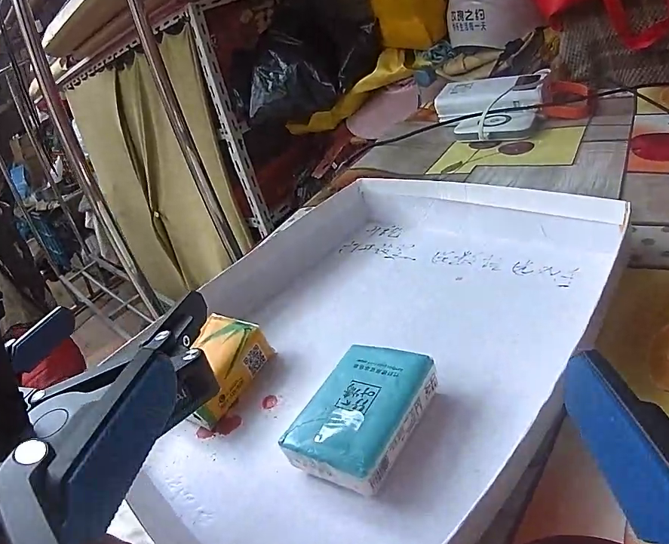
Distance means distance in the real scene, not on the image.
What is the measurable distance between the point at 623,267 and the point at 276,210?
101.2cm

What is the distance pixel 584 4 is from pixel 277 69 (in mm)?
663

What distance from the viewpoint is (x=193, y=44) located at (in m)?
0.947

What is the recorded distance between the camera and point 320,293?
1.159ft

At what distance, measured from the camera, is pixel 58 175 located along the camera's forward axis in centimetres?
255.7

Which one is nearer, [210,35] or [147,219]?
[210,35]

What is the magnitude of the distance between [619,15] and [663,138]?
11.00 inches

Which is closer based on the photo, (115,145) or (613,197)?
(613,197)

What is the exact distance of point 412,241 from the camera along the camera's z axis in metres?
0.371

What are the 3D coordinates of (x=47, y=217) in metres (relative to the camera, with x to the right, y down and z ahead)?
(-1.987, -0.312, 2.753)

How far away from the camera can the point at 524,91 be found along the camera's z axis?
1.616 feet

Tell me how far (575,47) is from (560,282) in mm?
537

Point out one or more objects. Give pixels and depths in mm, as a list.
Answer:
- teal pack (358,412): 209 mm

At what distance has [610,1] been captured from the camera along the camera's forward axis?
0.488 meters

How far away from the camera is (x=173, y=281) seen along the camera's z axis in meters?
1.645

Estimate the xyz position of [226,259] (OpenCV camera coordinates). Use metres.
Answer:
(-0.310, -0.031, 1.315)

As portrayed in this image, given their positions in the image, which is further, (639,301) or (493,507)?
(639,301)

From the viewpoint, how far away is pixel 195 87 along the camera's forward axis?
100.6 cm
